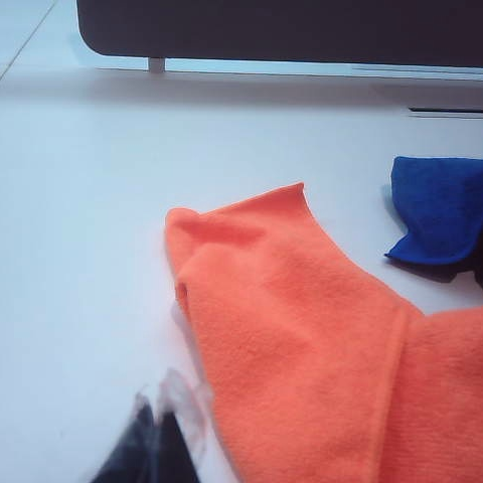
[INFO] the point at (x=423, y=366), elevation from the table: 0.045 m.
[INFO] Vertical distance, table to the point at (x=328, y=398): 0.033 m.
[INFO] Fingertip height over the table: 0.120 m.
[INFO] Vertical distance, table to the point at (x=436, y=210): 0.031 m.
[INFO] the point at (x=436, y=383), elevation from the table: 0.045 m.
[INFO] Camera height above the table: 0.208 m.
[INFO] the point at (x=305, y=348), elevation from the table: 0.021 m.
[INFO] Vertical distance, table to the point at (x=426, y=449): 0.033 m.
